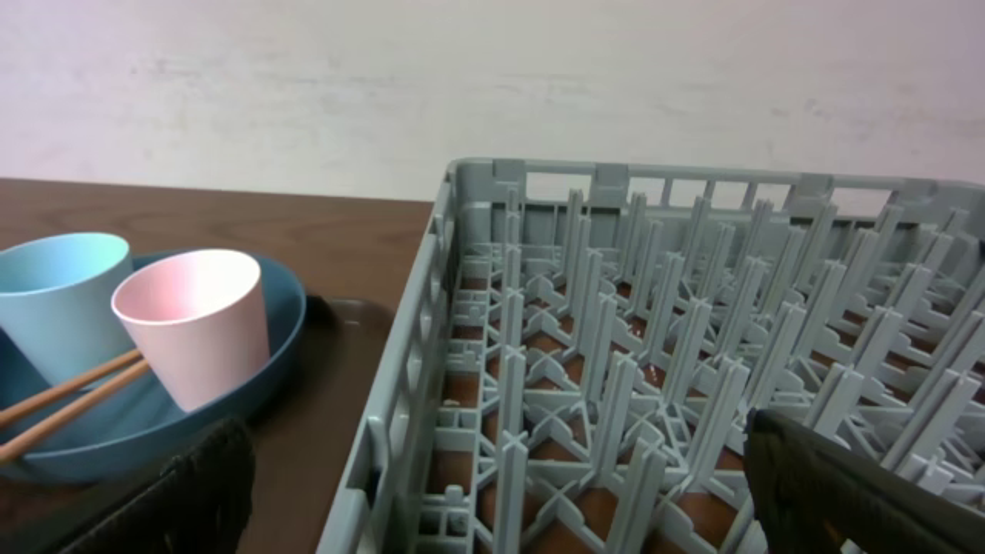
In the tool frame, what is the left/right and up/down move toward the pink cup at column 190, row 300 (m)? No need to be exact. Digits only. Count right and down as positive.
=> -0.19, 0.07
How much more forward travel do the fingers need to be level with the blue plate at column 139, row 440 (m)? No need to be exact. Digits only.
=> 0.11
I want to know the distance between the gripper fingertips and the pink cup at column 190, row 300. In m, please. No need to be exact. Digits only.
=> 0.28
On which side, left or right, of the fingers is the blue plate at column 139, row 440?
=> left
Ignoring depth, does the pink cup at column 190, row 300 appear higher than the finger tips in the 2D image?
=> yes
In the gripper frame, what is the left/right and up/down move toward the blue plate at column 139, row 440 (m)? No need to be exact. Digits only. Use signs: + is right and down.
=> -0.17, 0.10
